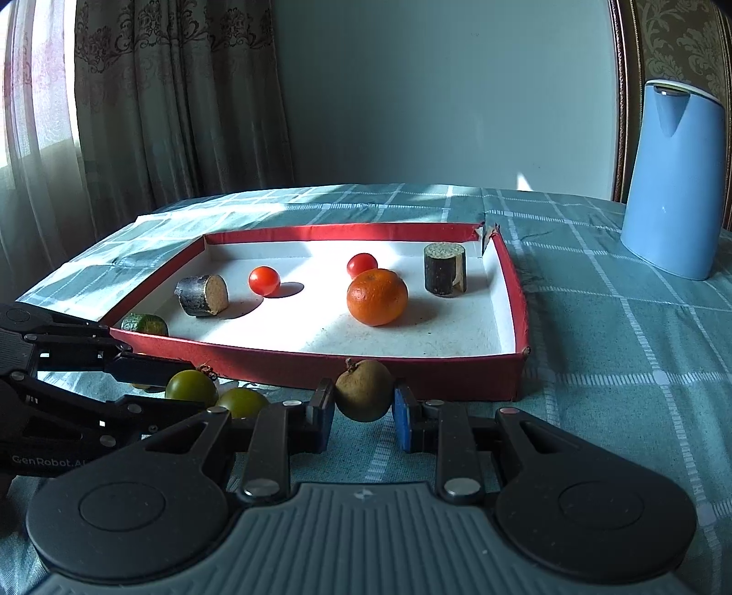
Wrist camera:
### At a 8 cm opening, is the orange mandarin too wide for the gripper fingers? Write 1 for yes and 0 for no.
0

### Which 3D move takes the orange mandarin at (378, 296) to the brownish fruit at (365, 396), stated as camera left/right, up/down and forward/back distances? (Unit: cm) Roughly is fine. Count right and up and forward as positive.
-1, -4, -10

